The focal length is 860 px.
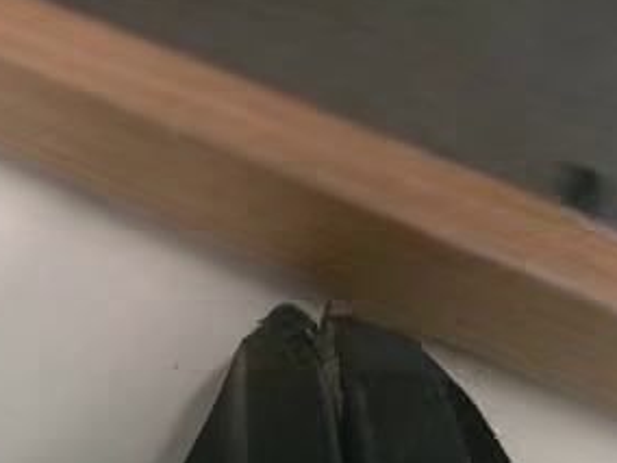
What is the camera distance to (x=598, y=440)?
0.104 meters

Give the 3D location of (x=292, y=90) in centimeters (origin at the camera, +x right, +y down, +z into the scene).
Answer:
(-0.2, -1.5, 9.1)

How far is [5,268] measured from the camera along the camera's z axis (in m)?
0.103

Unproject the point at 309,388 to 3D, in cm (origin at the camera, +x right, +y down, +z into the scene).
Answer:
(0.0, 1.4, 7.7)

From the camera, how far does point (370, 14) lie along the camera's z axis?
0.098 metres

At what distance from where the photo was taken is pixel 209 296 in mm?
106

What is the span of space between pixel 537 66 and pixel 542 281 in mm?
28

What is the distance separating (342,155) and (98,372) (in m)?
0.039

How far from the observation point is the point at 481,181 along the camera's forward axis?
0.288 feet

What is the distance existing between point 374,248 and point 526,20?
3.5cm

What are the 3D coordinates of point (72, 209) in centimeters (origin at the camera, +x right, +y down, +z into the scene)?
(-3.0, -0.3, 10.8)

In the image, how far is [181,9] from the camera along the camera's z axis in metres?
0.094

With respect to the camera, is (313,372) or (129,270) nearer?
(313,372)

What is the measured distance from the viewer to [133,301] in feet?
0.340

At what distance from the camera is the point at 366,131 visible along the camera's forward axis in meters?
0.089

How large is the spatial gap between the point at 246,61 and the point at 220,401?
3.6cm

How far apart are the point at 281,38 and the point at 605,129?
0.121 ft

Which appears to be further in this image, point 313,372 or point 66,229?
point 66,229

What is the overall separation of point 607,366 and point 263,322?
0.037m

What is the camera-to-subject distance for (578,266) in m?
0.085
